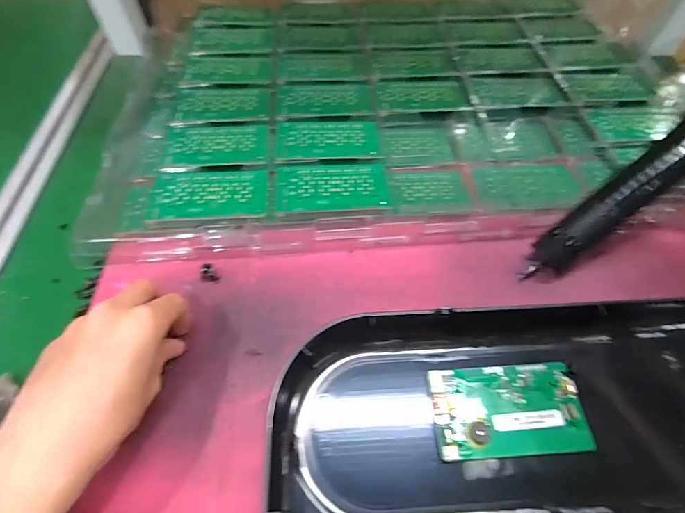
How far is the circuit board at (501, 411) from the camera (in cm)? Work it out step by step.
Opposite edges: (433, 421), (584, 410)
Physical size ≈ 11.0 cm
Size in the image = √((584 - 433)² + (421 - 410)²) = 151 px
Focal length ≈ 390 px
Depth = focal length · physical size / size in the image = 390 · 11.0 / 151 = 28.4 cm
